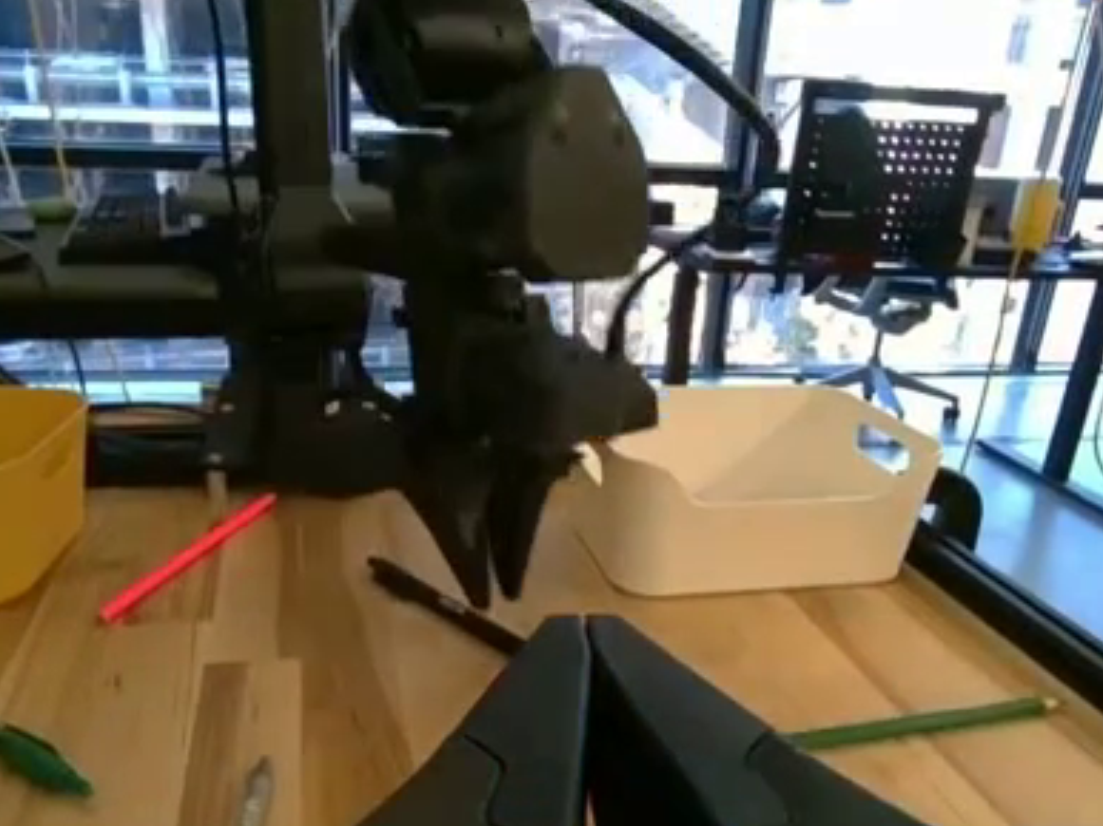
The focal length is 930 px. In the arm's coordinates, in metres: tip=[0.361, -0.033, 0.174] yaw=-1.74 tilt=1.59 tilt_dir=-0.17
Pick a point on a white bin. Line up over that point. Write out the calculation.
White bin: pixel (768, 531)
Spot straight below the gripper: below the picture
Error right in the picture ~ 0.137 m
Error up in the picture ~ 0.365 m
Picture right, in the arm's axes = (cos(yaw), sin(yaw)) = (cos(-1.74), sin(-1.74)) = (-0.168, -0.986)
Picture up, in the arm's axes = (-sin(yaw), cos(yaw)) = (0.986, -0.168)
Move = error right * picture right + error up * picture up = 0.137 * (-0.168, -0.986) + 0.365 * (0.986, -0.168) = (0.337, -0.196) m
New position = tip + move = (0.361, -0.033) + (0.337, -0.196) = (0.698, -0.229) m
Distance to move = sqrt(0.337**2 + (-0.196)**2) = 0.390 m
Lined up already (within 0.02 m)? 0.390 >= 0.02, so no
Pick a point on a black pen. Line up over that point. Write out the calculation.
Black pen: pixel (403, 582)
Spot straight below the gripper: below the picture
Error right in the picture ~ -0.057 m
Error up in the picture ~ 0.356 m
Picture right, in the arm's axes = (cos(yaw), sin(yaw)) = (cos(-1.74), sin(-1.74)) = (-0.168, -0.986)
Picture up, in the arm's axes = (-sin(yaw), cos(yaw)) = (0.986, -0.168)
Move = error right * picture right + error up * picture up = -0.057 * (-0.168, -0.986) + 0.356 * (0.986, -0.168) = (0.361, -0.004) m
New position = tip + move = (0.361, -0.033) + (0.361, -0.004) = (0.722, -0.037) m
Distance to move = sqrt(0.361**2 + (-0.004)**2) = 0.361 m
Lined up already (within 0.02 m)? 0.361 >= 0.02, so no
